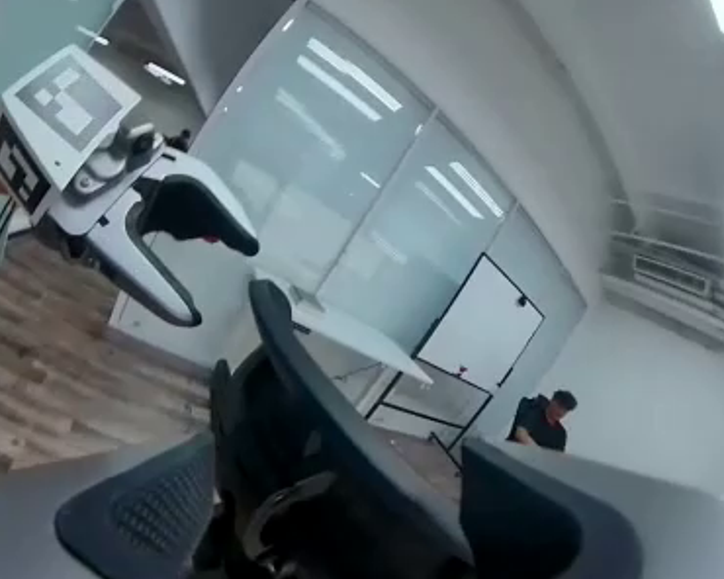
> Under 4 metres from the camera, pixel (x=513, y=202)? Answer in JSON.
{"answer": true}
> Seen from the camera, which is farther off, pixel (x=527, y=374) or pixel (x=406, y=443)? Answer in JSON.
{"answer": "pixel (x=527, y=374)"}
> Estimate how far pixel (x=527, y=374) lies from pixel (x=288, y=67) in the physical scene. In m, please. Answer in JSON.
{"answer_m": 3.60}
> Estimate how far pixel (x=229, y=349) lies from pixel (x=513, y=202) in the physical scene. In m, please. Answer in JSON.
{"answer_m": 2.44}
> how far between pixel (x=406, y=443) and pixel (x=517, y=294)
In m, please. Answer in JSON.
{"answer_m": 1.56}
